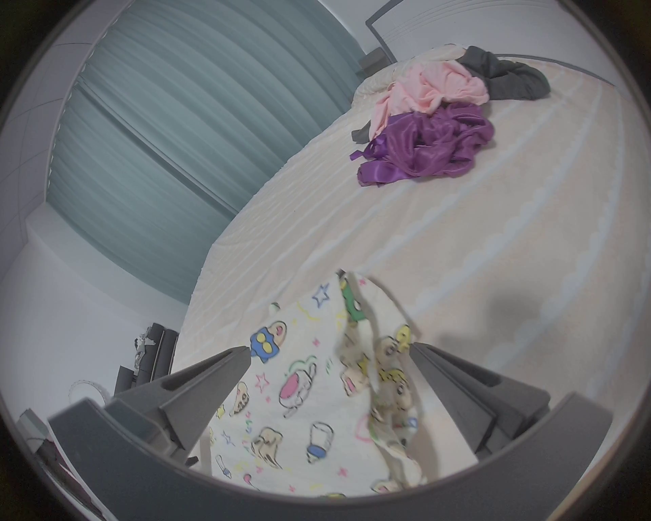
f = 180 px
Of the point at <267, 378> and the point at <172, 275>, the more remote from the camera is the point at <172, 275>.
The distance from the camera to the point at <270, 143> is 1.166 metres.
The z-distance from the camera to the point at <315, 423> is 0.116 metres.
